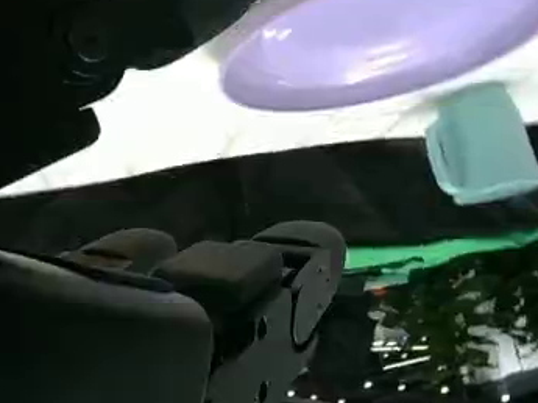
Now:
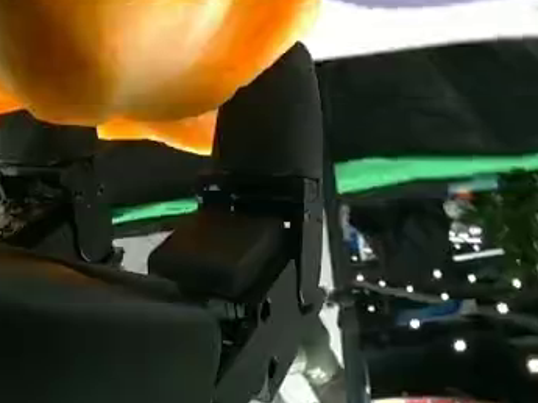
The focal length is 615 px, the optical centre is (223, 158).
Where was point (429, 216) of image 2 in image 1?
[353, 321]
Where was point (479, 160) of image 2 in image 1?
[382, 249]
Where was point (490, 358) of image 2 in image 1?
out of view
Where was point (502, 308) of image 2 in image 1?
out of view
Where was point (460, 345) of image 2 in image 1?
out of view
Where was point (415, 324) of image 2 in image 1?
out of view
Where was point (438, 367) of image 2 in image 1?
out of view
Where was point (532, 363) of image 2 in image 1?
out of view
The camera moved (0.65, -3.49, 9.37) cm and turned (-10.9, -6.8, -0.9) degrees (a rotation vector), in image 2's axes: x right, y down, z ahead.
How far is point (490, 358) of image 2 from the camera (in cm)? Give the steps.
Same point in image 1: out of view, so can't triangulate
Depth by eye ≈ 493.8 cm
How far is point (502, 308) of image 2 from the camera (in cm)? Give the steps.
Same point in image 1: out of view, so can't triangulate
Depth by eye ≈ 492.5 cm
